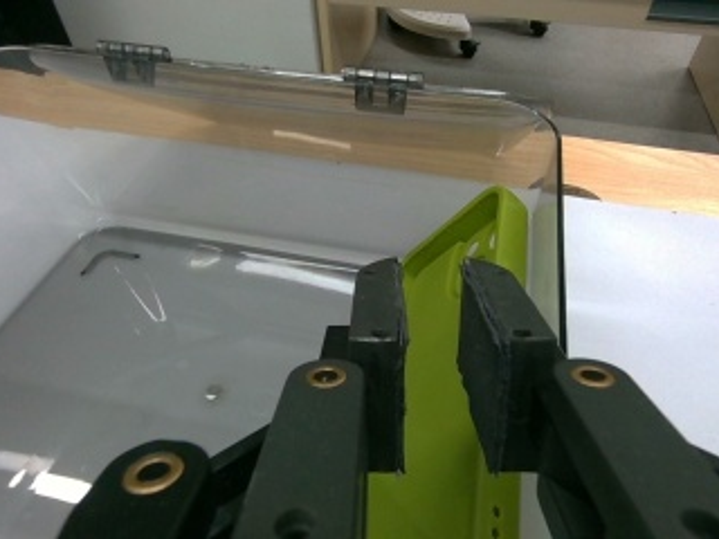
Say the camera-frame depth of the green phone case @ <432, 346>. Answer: 17.7 cm
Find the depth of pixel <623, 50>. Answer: 173.1 cm
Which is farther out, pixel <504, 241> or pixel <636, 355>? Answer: pixel <636, 355>
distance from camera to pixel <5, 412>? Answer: 20.5 cm
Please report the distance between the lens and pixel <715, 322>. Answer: 21.7 cm
